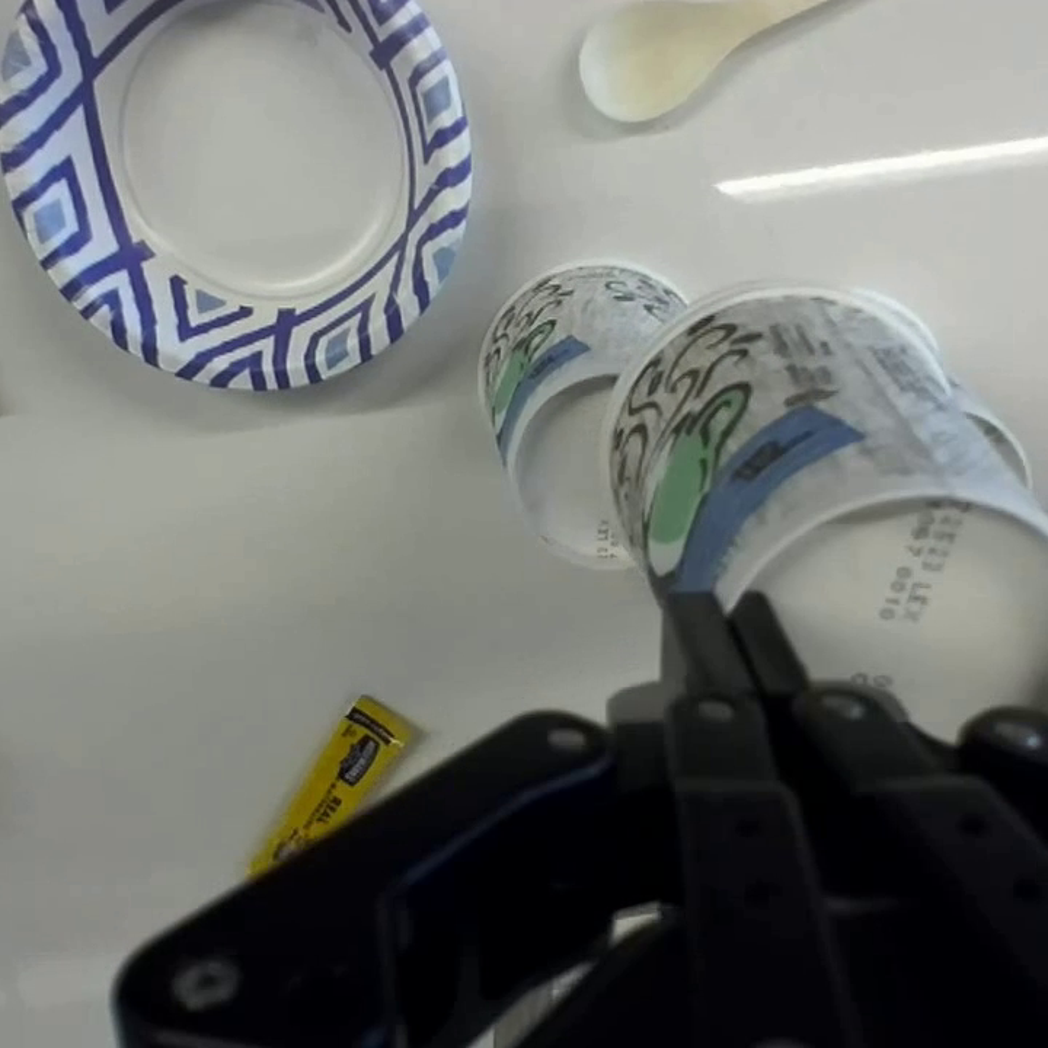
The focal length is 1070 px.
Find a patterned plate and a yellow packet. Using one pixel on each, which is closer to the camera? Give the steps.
Patterned plate: pixel (236, 332), depth ~ 37.8 cm
Yellow packet: pixel (371, 737), depth ~ 46.0 cm
Depths: 37.8 < 46.0
Closer to the camera: patterned plate
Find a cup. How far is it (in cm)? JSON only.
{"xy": [954, 609], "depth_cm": 16.9}
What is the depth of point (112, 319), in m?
0.36
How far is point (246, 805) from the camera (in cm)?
48.2
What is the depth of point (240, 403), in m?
0.41
